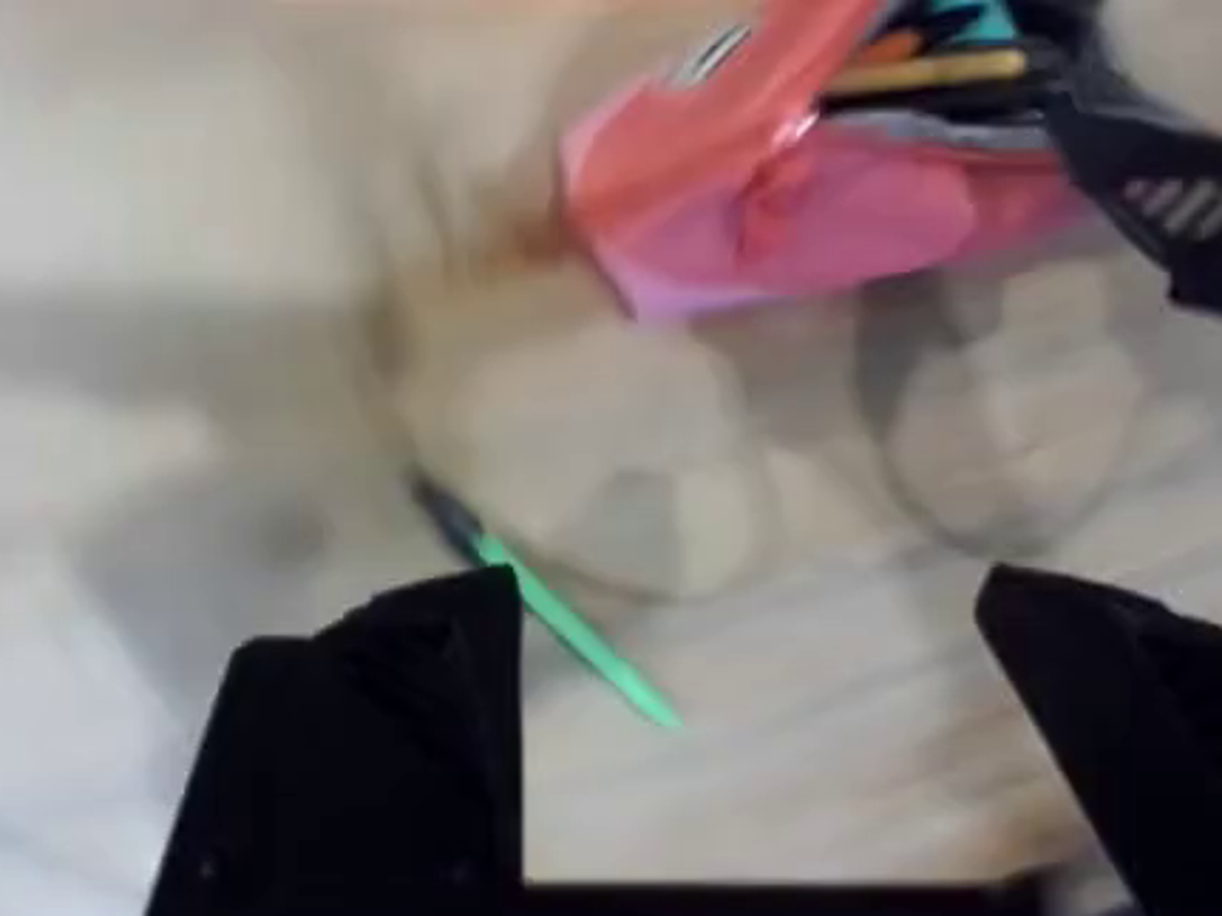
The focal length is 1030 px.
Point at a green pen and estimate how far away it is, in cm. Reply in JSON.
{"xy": [576, 639], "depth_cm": 39.3}
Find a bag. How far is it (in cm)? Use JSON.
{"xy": [781, 211], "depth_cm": 32.9}
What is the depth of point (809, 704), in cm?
43.8
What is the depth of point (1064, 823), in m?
0.495
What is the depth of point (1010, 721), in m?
0.475
